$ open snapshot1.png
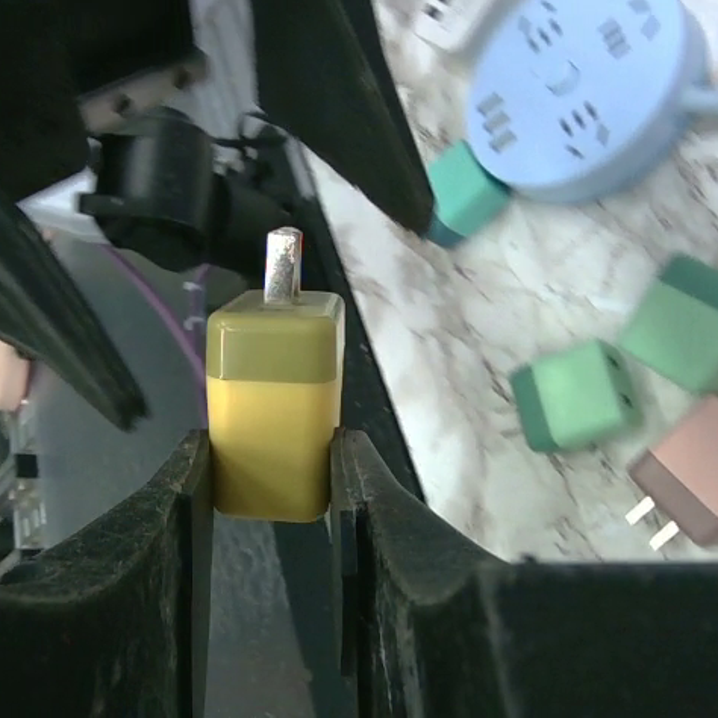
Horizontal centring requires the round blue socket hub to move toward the left.
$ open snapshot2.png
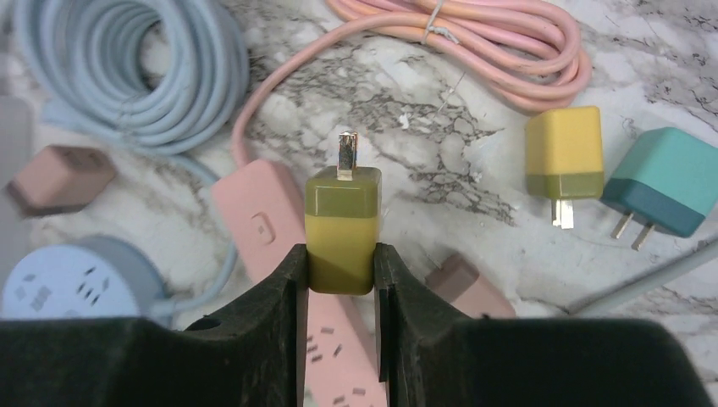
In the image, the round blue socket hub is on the left.
